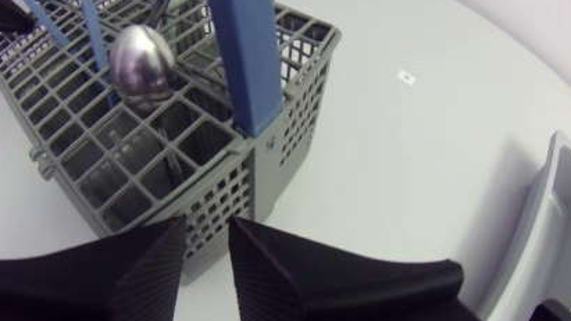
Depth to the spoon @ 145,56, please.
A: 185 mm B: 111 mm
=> B
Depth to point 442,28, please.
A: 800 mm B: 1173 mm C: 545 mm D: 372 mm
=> D
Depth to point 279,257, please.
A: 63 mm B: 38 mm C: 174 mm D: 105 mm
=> A
